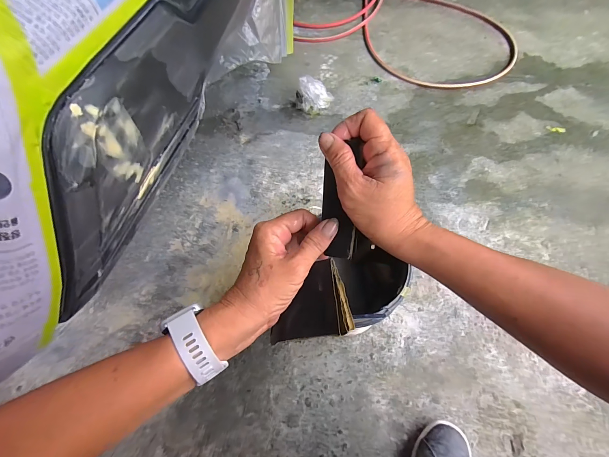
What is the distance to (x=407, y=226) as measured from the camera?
248 mm

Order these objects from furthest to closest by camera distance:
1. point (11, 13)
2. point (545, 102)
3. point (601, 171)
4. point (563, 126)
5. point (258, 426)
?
point (545, 102)
point (563, 126)
point (601, 171)
point (258, 426)
point (11, 13)

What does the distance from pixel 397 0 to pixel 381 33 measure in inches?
11.16

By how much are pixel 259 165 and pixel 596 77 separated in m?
1.274

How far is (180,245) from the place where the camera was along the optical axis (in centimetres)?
80.8

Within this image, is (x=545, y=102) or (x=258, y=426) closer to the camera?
(x=258, y=426)

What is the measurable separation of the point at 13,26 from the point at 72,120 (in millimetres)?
58

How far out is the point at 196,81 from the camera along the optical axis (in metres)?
0.351

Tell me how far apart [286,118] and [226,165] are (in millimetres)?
292

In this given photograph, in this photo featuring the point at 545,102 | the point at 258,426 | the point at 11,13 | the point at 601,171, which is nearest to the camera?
the point at 11,13

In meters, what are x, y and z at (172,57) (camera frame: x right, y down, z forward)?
(-0.136, -0.176, 0.298)

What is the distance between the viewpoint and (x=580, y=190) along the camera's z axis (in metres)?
0.818

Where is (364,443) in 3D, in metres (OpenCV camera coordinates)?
(0.120, 0.427, 0.564)

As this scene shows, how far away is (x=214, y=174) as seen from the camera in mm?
936

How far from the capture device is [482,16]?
51.11 inches

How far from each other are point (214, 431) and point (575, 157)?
1258 mm

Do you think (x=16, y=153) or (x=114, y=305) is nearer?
(x=16, y=153)

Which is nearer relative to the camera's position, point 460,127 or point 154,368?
point 154,368

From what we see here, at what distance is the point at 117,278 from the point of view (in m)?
0.753

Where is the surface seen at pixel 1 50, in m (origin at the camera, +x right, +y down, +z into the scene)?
(-0.177, -0.104, 0.172)

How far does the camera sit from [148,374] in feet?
0.733

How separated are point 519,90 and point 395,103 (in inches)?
18.38

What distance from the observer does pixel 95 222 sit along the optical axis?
253 mm
